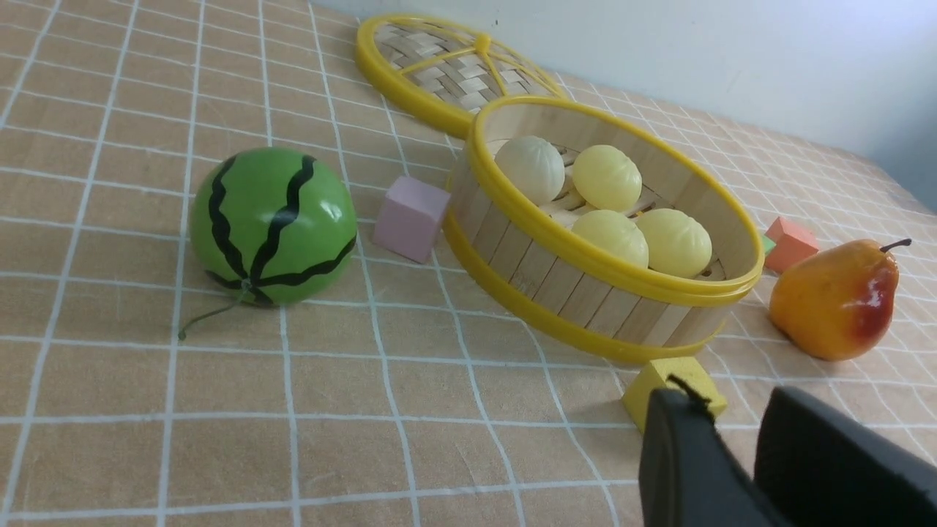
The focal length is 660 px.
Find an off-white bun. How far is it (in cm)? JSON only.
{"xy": [531, 168], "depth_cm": 43.7}
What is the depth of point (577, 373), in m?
0.384
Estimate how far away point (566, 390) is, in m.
0.370
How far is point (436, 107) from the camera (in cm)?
55.0
